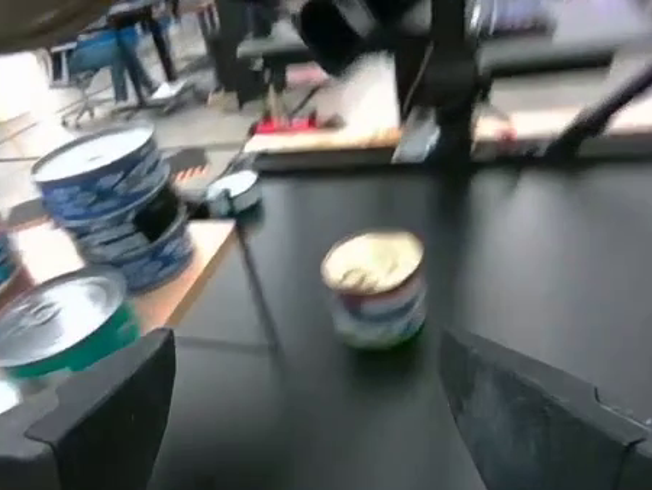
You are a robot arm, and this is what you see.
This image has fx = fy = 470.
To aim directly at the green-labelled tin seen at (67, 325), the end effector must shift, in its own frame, down.
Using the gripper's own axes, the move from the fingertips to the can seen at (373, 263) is 3.3 inches right, 3.4 inches down and 11.9 inches forward.
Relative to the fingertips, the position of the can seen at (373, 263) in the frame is higher.
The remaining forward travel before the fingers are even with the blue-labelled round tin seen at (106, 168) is 7.5 inches.
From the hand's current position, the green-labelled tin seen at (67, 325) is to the left.
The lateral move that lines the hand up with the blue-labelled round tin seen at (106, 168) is 4.2 inches left.
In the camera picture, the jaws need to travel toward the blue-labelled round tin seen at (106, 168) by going up.
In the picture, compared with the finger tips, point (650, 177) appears higher.
